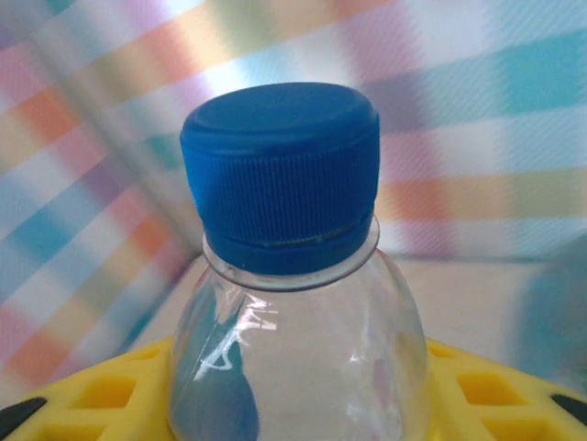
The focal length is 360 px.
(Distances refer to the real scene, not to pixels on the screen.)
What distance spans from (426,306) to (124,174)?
0.73 metres

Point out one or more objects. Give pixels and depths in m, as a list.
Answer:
- blue cap [280, 175]: 0.062 m

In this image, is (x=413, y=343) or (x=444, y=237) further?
(x=444, y=237)

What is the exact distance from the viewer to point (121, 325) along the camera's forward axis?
863 millimetres

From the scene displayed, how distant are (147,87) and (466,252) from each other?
671mm

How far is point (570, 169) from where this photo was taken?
1.544ft

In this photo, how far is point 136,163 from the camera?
2.864 feet

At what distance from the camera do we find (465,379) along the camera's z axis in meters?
0.07

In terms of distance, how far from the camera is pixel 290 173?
2.43 inches

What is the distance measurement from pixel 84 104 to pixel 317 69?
21.90 inches

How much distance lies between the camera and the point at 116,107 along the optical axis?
77.1cm

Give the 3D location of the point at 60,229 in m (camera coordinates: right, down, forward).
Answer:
(-0.482, 0.016, 0.752)

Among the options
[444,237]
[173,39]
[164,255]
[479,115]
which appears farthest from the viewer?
[164,255]

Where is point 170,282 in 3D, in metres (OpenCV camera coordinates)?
(-0.325, 0.166, 0.983)

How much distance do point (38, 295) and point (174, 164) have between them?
38.4 centimetres

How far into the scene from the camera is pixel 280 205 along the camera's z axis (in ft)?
0.21

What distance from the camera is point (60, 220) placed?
0.75 meters

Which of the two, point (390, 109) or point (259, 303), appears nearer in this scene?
point (259, 303)
